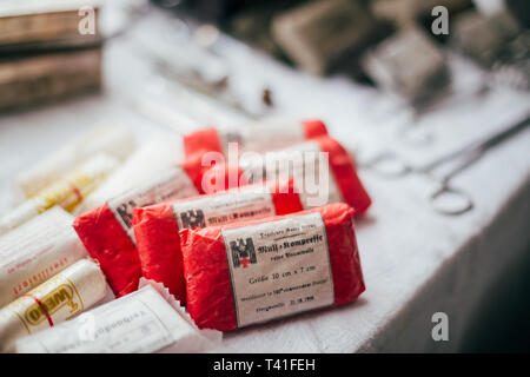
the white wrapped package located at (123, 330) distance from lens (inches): 14
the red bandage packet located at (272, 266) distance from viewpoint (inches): 15
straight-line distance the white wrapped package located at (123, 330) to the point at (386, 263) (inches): 7
